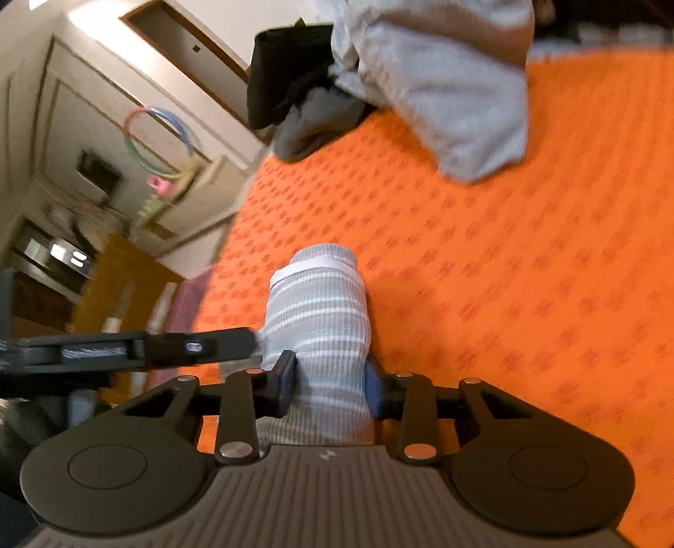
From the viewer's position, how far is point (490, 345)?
0.498 feet

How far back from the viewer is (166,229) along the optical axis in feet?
10.59

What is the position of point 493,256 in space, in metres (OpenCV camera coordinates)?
(0.102, -0.017, 0.174)

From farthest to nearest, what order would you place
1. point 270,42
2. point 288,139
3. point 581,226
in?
point 288,139
point 270,42
point 581,226

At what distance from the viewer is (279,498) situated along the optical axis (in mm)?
42

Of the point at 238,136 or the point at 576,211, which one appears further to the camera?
the point at 238,136

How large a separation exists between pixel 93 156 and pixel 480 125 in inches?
156.45

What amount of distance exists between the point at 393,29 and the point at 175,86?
2700mm

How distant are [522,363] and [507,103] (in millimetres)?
184

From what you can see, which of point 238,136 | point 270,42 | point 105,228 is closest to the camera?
point 270,42

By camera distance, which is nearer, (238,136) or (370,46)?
(370,46)

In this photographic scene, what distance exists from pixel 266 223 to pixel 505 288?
0.28 meters

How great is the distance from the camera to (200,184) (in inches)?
98.90

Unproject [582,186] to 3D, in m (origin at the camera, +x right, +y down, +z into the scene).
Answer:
(0.167, -0.064, 0.148)

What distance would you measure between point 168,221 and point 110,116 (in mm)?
1340

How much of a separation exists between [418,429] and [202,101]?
2927 millimetres

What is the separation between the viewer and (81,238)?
11.754 ft

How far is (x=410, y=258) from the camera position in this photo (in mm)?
213

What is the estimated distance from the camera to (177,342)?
0.502 feet

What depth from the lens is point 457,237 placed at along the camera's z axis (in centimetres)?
19.7

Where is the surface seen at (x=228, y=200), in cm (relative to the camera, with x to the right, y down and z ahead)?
(-89.2, -73.1, 260.2)

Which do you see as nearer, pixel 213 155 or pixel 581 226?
pixel 581 226

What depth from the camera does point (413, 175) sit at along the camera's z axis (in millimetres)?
250
